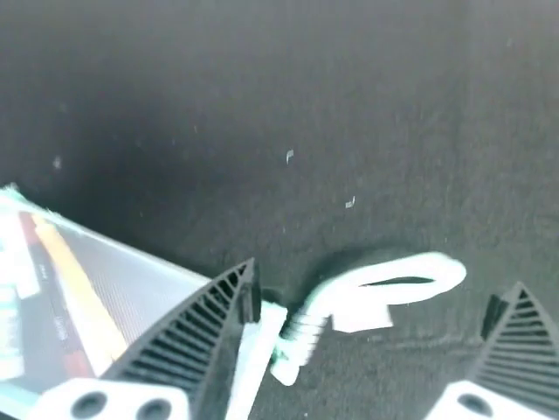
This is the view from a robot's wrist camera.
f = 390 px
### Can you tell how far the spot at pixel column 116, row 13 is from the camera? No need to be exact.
338 millimeters

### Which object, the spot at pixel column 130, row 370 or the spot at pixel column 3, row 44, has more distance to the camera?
The spot at pixel column 3, row 44

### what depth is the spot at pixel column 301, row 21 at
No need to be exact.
335 millimeters

